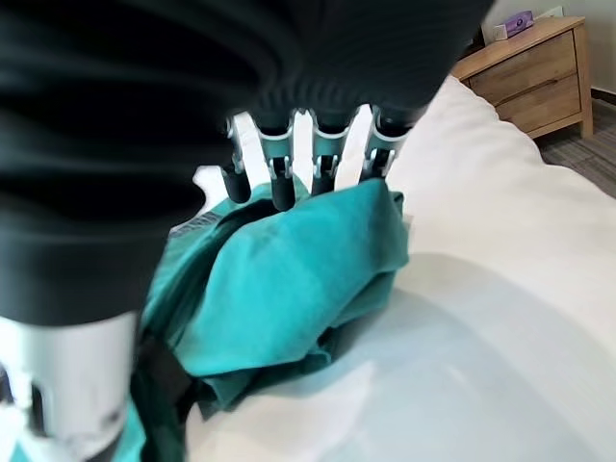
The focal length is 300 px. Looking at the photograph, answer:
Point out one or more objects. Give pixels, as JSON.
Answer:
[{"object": "wooden nightstand", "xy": [526, 66]}, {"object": "small purple box", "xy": [517, 20]}]

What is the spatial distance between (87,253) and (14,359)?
0.05 metres

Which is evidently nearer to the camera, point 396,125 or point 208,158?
point 208,158

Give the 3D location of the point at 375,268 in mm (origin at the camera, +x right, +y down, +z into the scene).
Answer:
(43, 12, 157)

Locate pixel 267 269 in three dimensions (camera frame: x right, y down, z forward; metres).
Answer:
(-0.016, 0.014, 0.181)

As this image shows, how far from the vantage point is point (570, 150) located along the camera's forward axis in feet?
4.50

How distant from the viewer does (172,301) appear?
24.9 cm

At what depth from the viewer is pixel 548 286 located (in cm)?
15.1

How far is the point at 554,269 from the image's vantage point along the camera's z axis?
15.5 cm

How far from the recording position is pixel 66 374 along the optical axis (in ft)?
0.29

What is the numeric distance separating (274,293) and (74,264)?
12.1cm

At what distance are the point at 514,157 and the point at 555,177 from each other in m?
0.04

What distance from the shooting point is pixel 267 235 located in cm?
18.5

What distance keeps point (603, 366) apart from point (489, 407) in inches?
1.80

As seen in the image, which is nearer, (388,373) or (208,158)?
(208,158)

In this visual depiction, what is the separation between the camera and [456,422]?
129 mm

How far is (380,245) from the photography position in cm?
15.5

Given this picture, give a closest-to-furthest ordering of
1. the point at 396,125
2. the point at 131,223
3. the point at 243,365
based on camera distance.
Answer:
the point at 131,223
the point at 396,125
the point at 243,365
